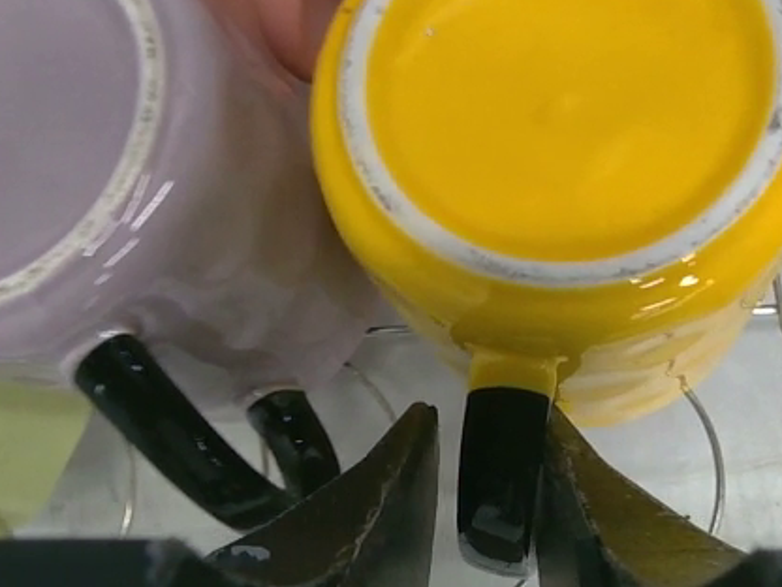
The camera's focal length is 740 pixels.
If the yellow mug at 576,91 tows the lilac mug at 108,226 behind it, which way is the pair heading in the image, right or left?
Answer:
right
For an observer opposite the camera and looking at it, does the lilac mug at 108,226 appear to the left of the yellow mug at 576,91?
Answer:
no
